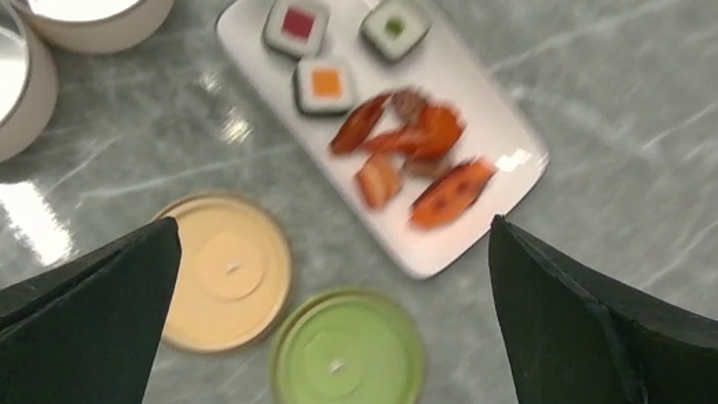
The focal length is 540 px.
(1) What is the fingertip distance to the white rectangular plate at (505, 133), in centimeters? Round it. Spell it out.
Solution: Thirty-two centimetres
